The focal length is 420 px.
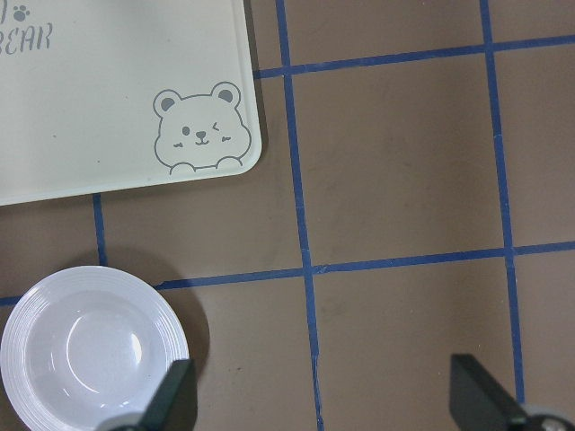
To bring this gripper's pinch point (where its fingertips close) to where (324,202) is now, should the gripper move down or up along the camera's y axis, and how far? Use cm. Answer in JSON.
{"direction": "up", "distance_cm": 7.3}

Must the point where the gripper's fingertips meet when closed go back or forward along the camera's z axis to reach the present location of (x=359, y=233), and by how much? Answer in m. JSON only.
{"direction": "forward", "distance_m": 0.335}

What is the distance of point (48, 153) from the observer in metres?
0.505

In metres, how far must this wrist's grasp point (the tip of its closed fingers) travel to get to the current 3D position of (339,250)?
0.340

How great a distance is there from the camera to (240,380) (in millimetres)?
505

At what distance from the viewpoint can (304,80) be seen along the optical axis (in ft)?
1.617

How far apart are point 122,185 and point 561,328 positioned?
546mm

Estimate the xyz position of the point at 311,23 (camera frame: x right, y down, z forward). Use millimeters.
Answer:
(26, -225, 490)

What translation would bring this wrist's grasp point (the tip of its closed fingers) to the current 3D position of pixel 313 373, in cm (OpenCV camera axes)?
(1.7, 13.3, 34.1)

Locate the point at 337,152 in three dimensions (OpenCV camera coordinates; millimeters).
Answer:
(57, -75, 494)

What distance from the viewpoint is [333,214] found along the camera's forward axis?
0.496 meters

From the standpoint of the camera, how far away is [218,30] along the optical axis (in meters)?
0.492

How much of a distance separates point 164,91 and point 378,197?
28.3cm

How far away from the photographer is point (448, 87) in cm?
48.6

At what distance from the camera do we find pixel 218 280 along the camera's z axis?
50.3cm

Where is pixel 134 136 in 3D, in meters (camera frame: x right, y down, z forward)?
(-0.186, -0.095, 0.501)

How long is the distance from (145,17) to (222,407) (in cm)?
47.7

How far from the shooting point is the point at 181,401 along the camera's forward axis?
0.127 metres

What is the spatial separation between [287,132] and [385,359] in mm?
295

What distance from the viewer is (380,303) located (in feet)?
1.627

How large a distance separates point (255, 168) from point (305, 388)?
271mm

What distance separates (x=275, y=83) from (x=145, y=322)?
31.9 centimetres
